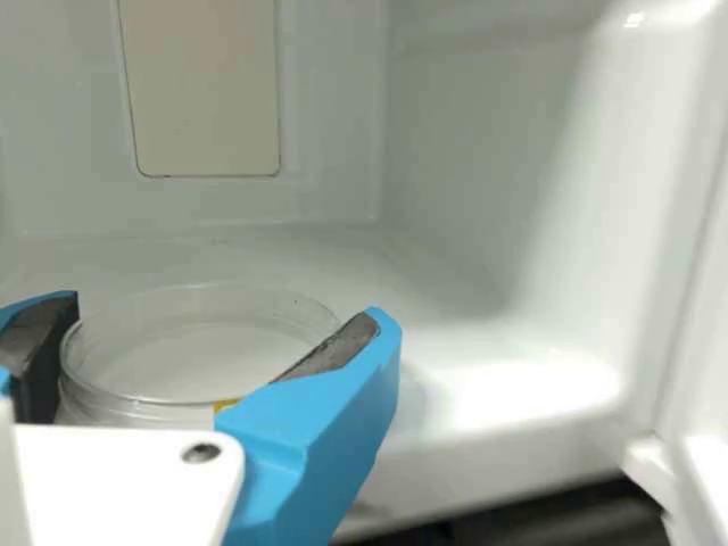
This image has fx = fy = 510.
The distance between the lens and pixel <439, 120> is 30.9 cm.
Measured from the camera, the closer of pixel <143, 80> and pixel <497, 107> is pixel <497, 107>.
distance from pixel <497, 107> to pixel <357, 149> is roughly 16.3 cm
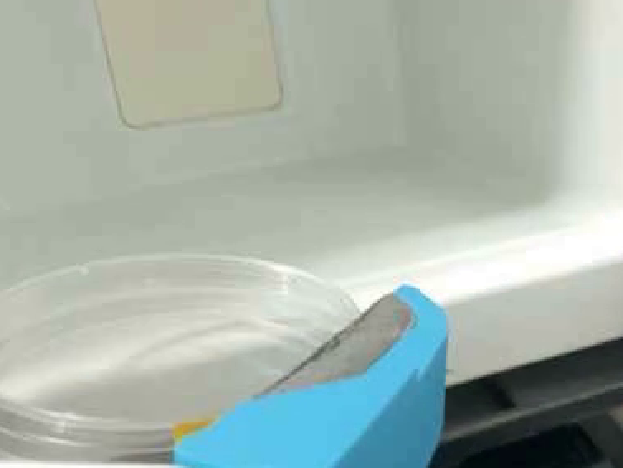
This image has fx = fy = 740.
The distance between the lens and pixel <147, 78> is 46.4 cm.
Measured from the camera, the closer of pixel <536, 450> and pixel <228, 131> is pixel <536, 450>.
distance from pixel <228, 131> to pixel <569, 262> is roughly 27.6 cm
